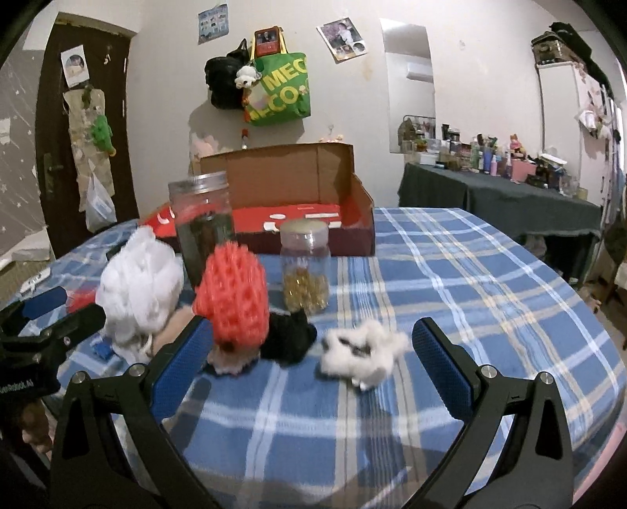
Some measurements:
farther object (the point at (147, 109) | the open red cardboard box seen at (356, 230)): point at (147, 109)
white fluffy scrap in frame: YES
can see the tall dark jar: YES
